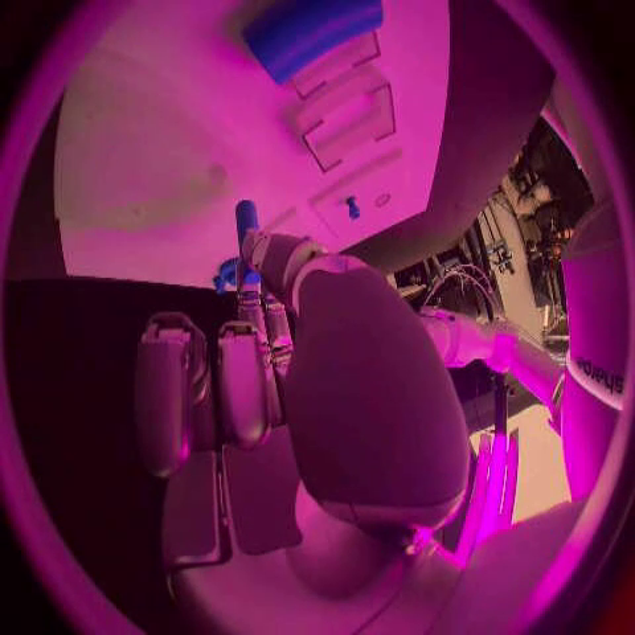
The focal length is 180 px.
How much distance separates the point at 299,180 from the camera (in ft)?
0.51

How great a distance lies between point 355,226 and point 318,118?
17.6cm

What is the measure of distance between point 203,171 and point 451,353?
43.9cm

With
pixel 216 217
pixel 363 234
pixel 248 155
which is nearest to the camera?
pixel 248 155

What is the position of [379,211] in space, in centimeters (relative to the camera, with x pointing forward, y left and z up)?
(23.3, -9.5, 12.3)

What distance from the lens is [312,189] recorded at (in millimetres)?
172

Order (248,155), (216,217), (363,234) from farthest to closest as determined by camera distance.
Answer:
(363,234)
(216,217)
(248,155)

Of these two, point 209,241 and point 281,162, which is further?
point 209,241

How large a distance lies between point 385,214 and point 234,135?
231 millimetres

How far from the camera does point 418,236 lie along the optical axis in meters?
0.38

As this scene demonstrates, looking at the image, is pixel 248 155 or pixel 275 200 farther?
pixel 275 200

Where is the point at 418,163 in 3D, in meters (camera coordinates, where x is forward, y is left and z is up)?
(0.161, -0.125, 0.146)

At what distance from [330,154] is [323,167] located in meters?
0.01

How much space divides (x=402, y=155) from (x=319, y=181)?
95 mm

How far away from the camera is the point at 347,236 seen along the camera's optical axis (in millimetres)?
282

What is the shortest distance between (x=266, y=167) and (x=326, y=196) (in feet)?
0.24

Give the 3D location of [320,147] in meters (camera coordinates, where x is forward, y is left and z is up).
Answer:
(0.113, -0.005, 0.103)

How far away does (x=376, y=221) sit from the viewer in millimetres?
261

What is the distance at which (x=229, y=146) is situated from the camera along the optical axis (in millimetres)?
100

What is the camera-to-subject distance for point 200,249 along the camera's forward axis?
0.610ft

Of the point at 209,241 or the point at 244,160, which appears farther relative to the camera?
the point at 209,241

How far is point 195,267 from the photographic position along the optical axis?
211mm

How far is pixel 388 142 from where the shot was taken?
0.430 feet
